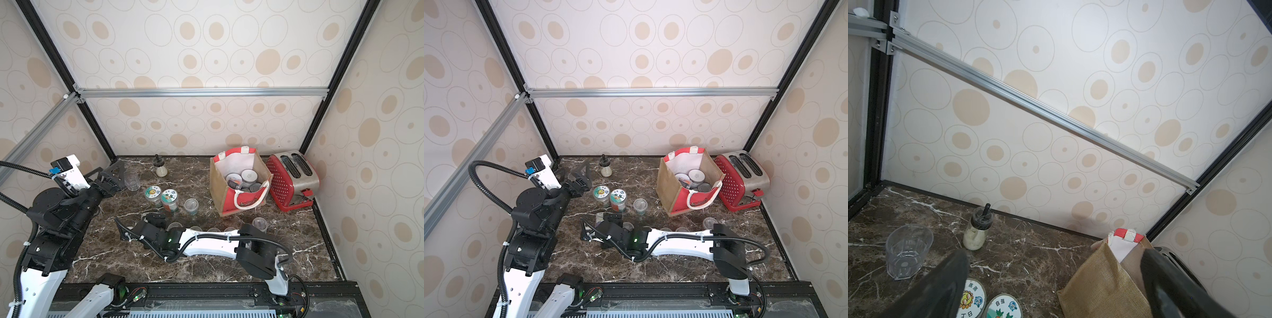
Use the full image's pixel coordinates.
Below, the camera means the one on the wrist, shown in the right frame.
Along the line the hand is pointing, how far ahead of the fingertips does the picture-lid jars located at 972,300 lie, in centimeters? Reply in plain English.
The along-axis distance from the fingertips to the picture-lid jars located at 972,300 works out to 14.1 centimeters.

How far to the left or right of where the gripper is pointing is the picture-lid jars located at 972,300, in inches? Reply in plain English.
The arm's lateral step to align the jaws with the picture-lid jars located at 972,300 is 6.6 inches left.

